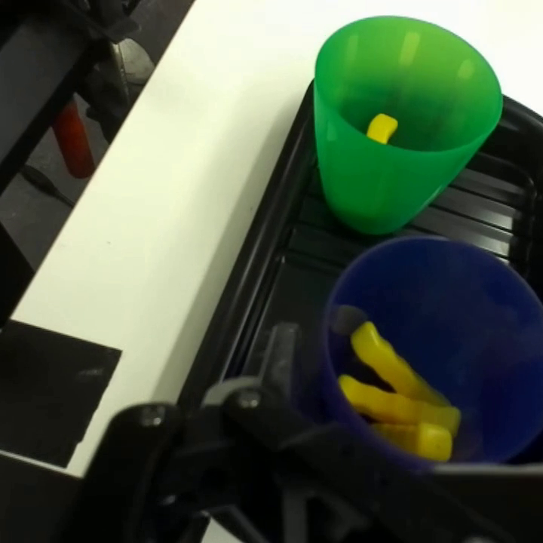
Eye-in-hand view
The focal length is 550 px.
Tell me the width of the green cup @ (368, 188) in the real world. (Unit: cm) 7.4
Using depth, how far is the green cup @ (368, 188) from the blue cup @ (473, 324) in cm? 7.1
